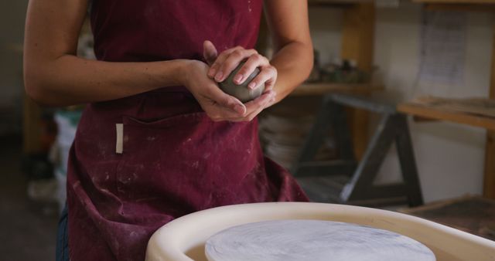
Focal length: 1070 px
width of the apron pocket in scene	0.20 meters
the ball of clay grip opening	0.07 meters
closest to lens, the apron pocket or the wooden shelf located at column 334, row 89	the apron pocket
